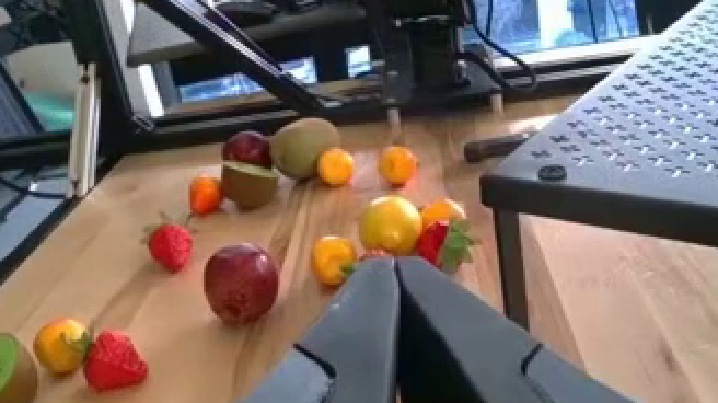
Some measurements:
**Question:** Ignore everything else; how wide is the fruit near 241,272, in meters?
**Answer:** 0.044

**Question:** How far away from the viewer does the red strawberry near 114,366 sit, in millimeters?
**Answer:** 393

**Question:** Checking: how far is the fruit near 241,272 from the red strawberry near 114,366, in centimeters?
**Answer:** 8.8

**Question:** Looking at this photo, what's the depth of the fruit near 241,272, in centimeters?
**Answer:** 42.8

